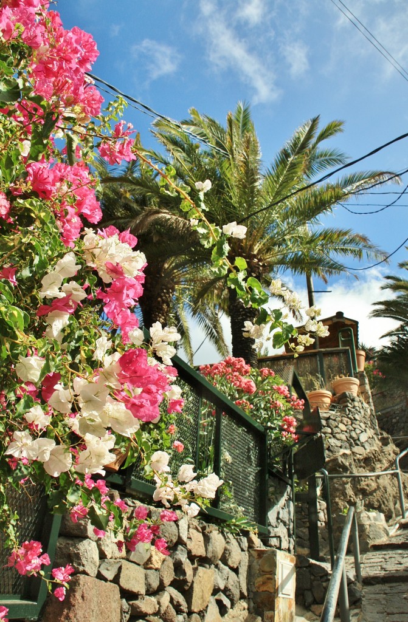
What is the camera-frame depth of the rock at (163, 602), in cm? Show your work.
Edges: (160, 591), (165, 611)
Physical span across the view ≈ 13.0 cm
Apparent span = √((165 - 160)² + (611 - 591)²) = 21 px
Focal length ≈ 540 px
Distance from the camera = focal length · physical span / apparent span = 540 · 13.0 / 21 = 334.3 cm
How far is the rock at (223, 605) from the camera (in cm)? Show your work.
Edges: (219, 592), (227, 613)
Physical span across the view ≈ 18.5 cm
Apparent span = √((227 - 219)² + (613 - 592)²) = 22 px
Distance from the camera = focal length · physical span / apparent span = 540 · 18.5 / 22 = 454.1 cm
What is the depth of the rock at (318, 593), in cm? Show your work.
Edges: (319, 581), (319, 604)
Physical span across the view ≈ 28.0 cm
Apparent span = 604 - 581 = 23 px
Distance from the camera = focal length · physical span / apparent span = 540 · 28.0 / 23 = 657.4 cm
